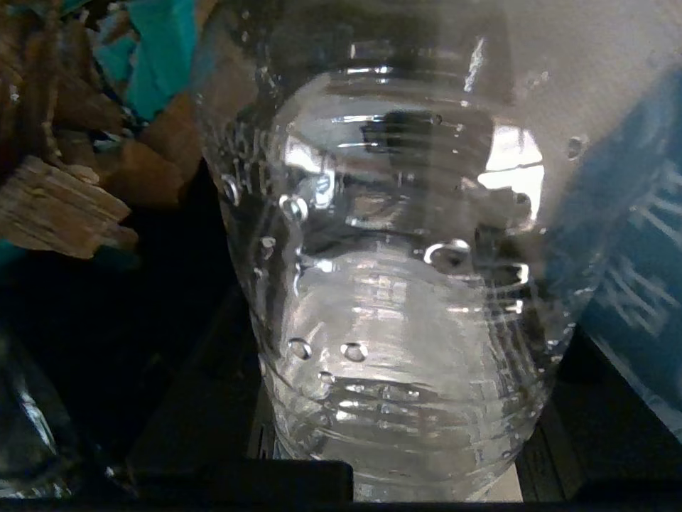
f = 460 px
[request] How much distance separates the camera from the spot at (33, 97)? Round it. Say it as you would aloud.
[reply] Thirty centimetres
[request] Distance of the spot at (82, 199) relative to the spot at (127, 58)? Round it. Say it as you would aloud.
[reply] Twenty-three centimetres
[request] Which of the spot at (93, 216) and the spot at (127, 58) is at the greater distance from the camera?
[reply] The spot at (127, 58)
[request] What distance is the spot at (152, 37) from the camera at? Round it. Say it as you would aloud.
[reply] Forty-four centimetres
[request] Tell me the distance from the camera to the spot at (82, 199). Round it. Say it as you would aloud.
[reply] Twenty-seven centimetres
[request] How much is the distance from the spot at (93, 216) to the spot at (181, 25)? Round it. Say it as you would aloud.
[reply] Twenty-five centimetres
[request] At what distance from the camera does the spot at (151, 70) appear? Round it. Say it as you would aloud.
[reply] Forty-five centimetres
